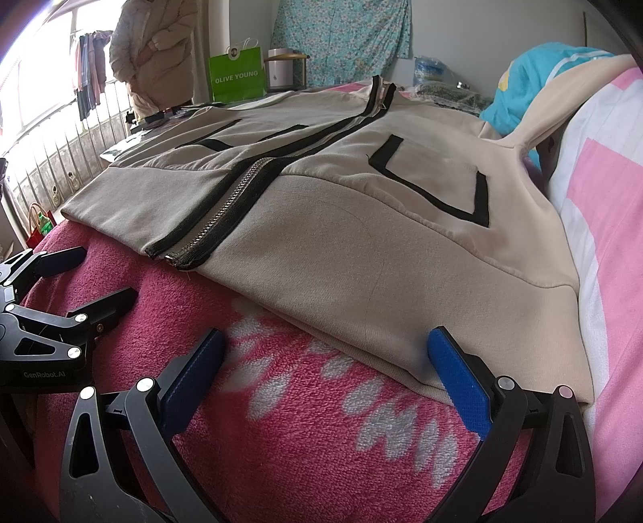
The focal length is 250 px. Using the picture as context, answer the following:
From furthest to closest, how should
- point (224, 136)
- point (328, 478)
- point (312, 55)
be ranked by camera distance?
point (312, 55), point (224, 136), point (328, 478)

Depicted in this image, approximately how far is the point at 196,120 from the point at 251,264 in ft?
1.531

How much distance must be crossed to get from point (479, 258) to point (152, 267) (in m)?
0.225

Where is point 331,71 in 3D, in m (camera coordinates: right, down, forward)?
(0.062, -1.743, 1.714)

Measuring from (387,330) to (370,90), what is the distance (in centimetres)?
74.3

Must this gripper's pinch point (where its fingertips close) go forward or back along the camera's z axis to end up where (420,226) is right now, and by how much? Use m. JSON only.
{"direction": "forward", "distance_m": 0.031}

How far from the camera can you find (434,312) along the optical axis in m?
0.126

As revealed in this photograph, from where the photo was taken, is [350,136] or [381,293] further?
[350,136]

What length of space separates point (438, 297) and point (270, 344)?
3.73 inches

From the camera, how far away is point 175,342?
10.7 centimetres

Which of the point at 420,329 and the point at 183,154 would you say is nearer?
the point at 420,329

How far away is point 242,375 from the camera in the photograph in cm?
10.5

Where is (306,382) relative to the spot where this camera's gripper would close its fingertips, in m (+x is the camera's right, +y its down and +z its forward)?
(-0.009, 0.017, -0.022)

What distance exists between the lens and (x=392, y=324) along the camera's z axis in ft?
0.394

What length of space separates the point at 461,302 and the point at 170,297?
0.169 meters

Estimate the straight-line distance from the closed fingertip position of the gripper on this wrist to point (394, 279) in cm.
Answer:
4.9

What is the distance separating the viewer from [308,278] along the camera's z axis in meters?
0.128

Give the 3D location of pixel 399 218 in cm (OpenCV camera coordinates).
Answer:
(5.1, -3.3, 16.1)

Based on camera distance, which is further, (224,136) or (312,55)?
(312,55)

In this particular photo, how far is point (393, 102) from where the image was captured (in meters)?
0.628

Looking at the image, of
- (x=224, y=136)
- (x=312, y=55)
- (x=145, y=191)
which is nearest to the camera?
(x=145, y=191)

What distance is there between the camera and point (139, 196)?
185 millimetres

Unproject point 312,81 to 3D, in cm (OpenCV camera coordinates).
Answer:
(-11.4, -170.6, 182.3)

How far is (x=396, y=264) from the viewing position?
0.461ft

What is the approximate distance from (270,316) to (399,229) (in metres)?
0.097

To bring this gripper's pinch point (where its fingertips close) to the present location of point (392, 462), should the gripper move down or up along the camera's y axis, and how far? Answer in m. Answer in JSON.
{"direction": "down", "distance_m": 0.049}

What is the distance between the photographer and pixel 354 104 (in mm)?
567
